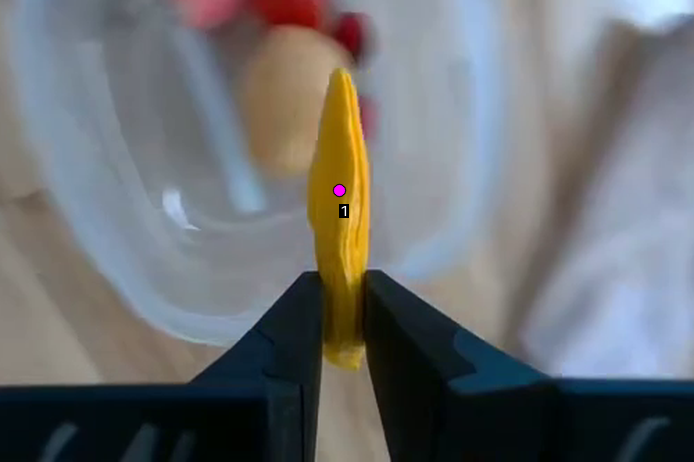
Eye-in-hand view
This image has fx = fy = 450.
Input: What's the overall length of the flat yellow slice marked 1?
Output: At full length, the flat yellow slice marked 1 measures close to 71 millimeters.
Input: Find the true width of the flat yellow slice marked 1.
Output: To grasp the flat yellow slice marked 1, the gripper must open about 14 millimeters.
